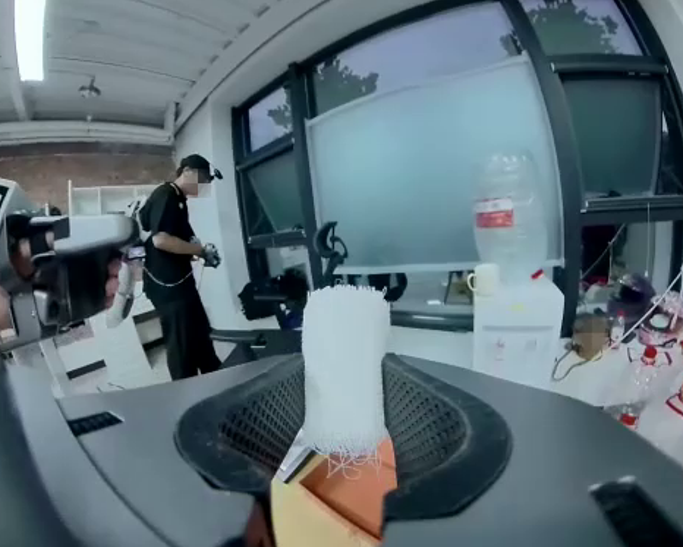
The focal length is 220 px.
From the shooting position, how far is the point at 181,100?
178.0 centimetres

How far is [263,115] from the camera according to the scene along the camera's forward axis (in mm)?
1765

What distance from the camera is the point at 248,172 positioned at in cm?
201.6

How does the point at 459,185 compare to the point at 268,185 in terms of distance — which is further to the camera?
the point at 268,185

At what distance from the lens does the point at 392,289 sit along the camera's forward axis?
5.362 ft

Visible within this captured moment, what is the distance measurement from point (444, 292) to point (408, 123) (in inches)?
44.88

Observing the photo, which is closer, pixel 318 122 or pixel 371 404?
pixel 371 404

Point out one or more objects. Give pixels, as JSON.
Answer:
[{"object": "white foam net sleeve", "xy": [343, 360]}]

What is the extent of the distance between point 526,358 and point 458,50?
1675mm

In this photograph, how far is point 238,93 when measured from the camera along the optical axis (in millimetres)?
1612

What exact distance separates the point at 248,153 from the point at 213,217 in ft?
2.46

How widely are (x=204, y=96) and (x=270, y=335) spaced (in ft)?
7.71

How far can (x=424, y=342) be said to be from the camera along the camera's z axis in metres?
1.31

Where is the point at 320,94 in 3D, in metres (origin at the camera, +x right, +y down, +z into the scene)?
(-0.183, -1.414, 1.422)

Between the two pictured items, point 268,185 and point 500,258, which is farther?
point 268,185

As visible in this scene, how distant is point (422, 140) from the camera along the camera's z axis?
1.15m

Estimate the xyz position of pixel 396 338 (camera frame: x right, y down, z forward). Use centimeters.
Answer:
(36.0, 43.3, 143.4)

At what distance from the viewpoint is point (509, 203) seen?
567 millimetres
